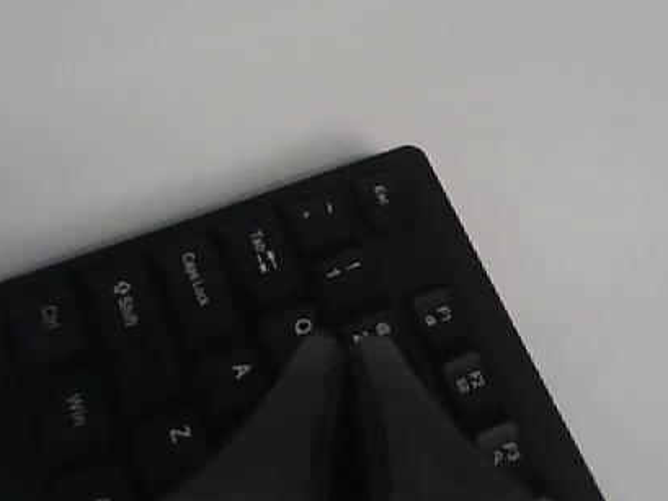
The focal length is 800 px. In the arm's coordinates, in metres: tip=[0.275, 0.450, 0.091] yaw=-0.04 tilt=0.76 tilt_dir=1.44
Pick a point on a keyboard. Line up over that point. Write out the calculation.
Keyboard: pixel (59, 343)
Where the gripper would land: (298, 487)
Error right in the image ≈ -0.062 m
Error up in the image ≈ 0.033 m
Image right, in the arm's axes = (cos(yaw), sin(yaw)) = (cos(-0.04), sin(-0.04)) = (0.999, -0.040)
Image up, in the arm's axes = (-sin(yaw), cos(yaw)) = (0.040, 0.999)
Move = error right × image right + error up × image up = -0.062 × (0.999, -0.040) + 0.033 × (0.040, 0.999) = (-0.061, 0.035) m
Goal = tip + move = (0.275, 0.450) + (-0.061, 0.035) = (0.214, 0.485) m
Length of the move = √((-0.061)² + 0.035²) = 0.070 m
Already lined up (within 0.02 m)? 0.070 ≥ 0.02, so no
